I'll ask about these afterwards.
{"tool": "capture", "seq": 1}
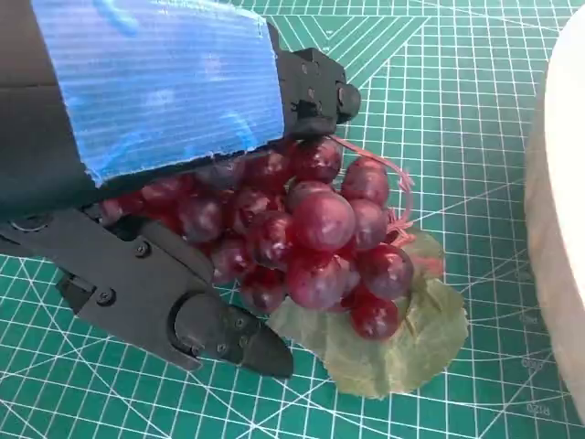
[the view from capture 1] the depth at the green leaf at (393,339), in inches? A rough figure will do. 5 inches.
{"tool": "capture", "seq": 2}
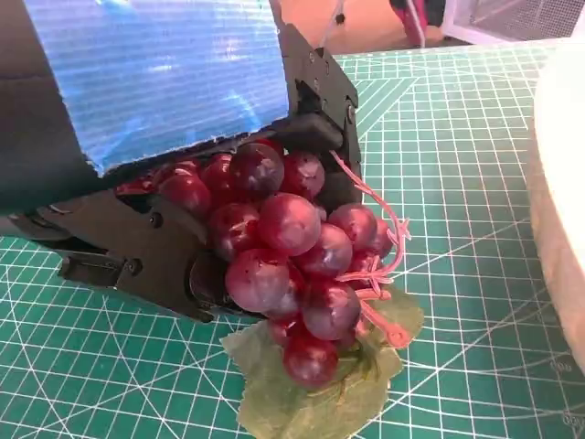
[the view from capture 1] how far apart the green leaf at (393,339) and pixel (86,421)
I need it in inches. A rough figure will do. 5 inches.
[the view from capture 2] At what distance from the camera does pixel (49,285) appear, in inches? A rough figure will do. 7 inches.
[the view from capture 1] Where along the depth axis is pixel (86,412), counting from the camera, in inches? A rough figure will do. 5 inches.
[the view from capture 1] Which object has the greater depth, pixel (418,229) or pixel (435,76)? Pixel (435,76).
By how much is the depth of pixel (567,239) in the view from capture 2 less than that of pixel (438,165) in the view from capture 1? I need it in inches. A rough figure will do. 3 inches.
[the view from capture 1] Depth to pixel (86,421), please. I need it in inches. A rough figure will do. 5 inches.
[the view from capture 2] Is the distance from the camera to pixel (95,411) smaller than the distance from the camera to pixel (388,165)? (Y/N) Y.
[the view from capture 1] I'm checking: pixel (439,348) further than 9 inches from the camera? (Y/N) N.
